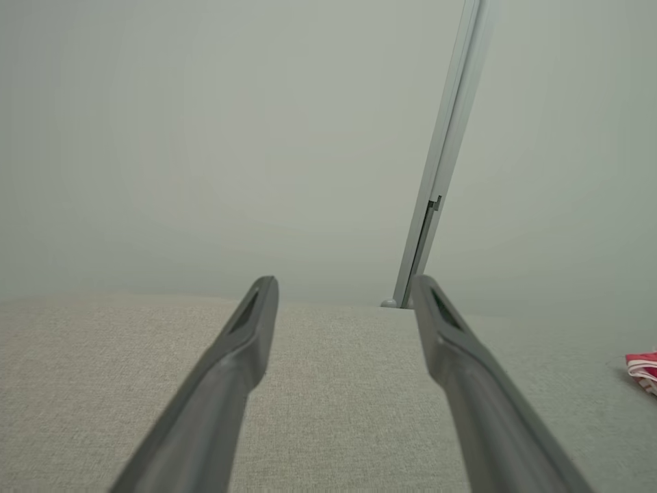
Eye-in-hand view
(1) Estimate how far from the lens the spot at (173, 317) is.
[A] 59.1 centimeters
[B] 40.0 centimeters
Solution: [B] 40.0 centimeters
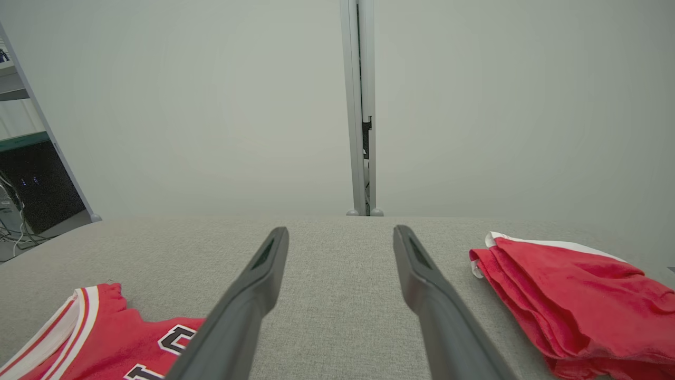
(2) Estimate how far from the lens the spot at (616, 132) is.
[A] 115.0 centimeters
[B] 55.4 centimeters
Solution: [B] 55.4 centimeters
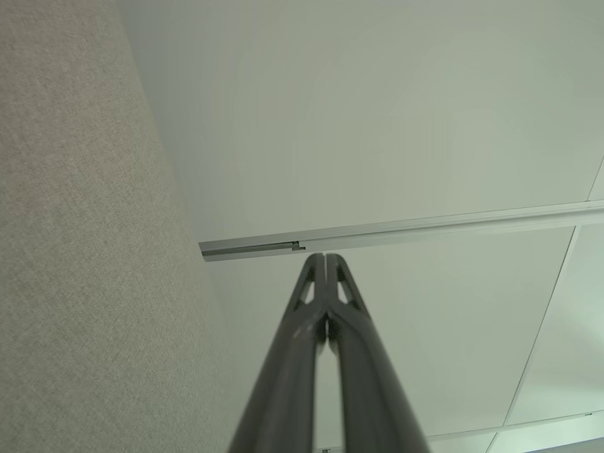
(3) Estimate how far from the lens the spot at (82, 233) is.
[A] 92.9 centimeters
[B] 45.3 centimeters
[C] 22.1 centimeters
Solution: [C] 22.1 centimeters
